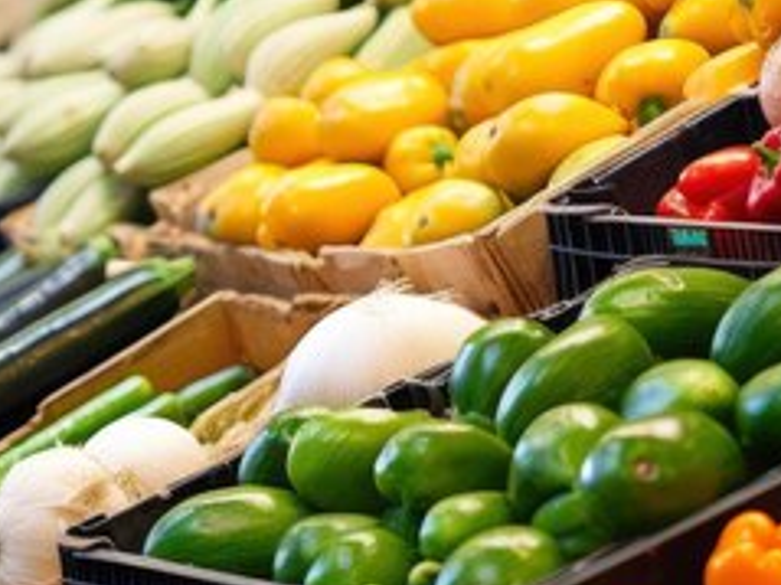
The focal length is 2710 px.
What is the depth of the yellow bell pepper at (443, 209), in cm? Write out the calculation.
Edge pixels: (360, 242), (506, 199)
Physical size ≈ 18.4 cm
Apparent size = √((506 − 360)² + (242 − 199)²) = 152 px
Depth = focal length × physical size ÷ apparent size = 2710 × 18.4 ÷ 152 = 328.1 cm
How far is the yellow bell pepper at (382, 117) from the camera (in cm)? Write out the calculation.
Edge pixels: (322, 152), (438, 83)
Physical size ≈ 17.6 cm
Apparent size = √((438 − 322)² + (152 − 83)²) = 135 px
Depth = focal length × physical size ÷ apparent size = 2710 × 17.6 ÷ 135 = 353.3 cm
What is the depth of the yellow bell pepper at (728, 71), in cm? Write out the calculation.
Edge pixels: (683, 91), (763, 56)
Physical size ≈ 10.3 cm
Apparent size = √((763 − 683)² + (91 − 56)²) = 87 px
Depth = focal length × physical size ÷ apparent size = 2710 × 10.3 ÷ 87 = 320.8 cm
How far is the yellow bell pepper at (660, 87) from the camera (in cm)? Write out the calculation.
Edge pixels: (694, 42), (629, 126)
Physical size ≈ 12.7 cm
Apparent size = √((694 − 629)² + (126 − 42)²) = 106 px
Depth = focal length × physical size ÷ apparent size = 2710 × 12.7 ÷ 106 = 324.7 cm
